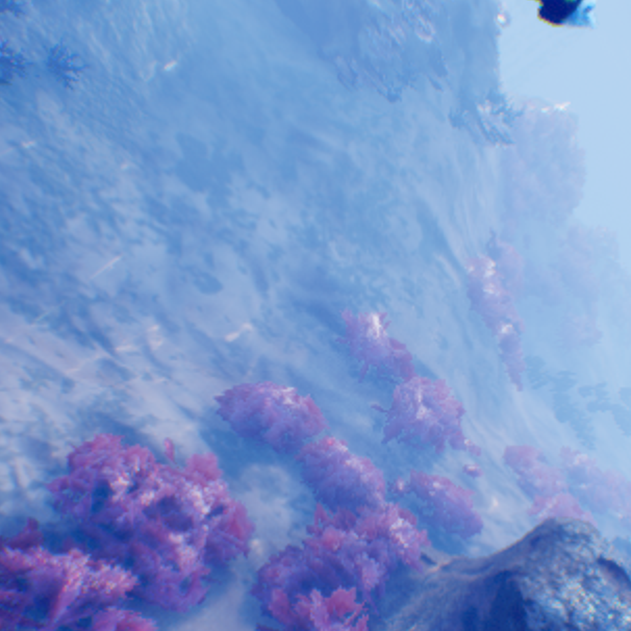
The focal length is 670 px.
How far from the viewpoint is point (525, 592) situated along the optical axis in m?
6.00

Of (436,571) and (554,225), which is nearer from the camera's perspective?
(436,571)

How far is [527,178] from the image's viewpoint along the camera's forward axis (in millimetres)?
23101

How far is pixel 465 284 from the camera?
623 inches

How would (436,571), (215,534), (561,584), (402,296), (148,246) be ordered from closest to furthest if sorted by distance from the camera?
(561,584) < (215,534) < (436,571) < (148,246) < (402,296)

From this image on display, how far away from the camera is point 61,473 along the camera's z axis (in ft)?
24.2

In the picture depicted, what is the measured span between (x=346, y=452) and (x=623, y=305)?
2715 cm

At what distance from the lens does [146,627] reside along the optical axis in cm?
619

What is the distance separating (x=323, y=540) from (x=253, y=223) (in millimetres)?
6179

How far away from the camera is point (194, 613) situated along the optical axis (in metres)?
6.91

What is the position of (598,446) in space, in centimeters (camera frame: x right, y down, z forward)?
(1046, 486, 2331)

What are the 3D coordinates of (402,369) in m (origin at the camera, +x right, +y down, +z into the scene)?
(1.68, 1.05, 12.35)

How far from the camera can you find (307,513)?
8950 millimetres

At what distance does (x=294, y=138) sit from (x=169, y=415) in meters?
6.84

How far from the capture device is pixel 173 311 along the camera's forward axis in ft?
33.9

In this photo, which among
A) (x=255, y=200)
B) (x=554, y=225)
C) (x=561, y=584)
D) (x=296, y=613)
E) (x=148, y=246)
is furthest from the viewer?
(x=554, y=225)

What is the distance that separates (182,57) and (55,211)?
4.59 meters

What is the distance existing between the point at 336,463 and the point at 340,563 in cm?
180

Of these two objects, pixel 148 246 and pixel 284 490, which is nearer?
pixel 284 490

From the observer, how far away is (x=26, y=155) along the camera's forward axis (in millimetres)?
9394

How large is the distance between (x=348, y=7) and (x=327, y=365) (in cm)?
814

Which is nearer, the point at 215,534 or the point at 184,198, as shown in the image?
the point at 215,534

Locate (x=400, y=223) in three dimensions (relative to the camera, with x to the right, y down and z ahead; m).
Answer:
(1.88, -1.91, 14.36)
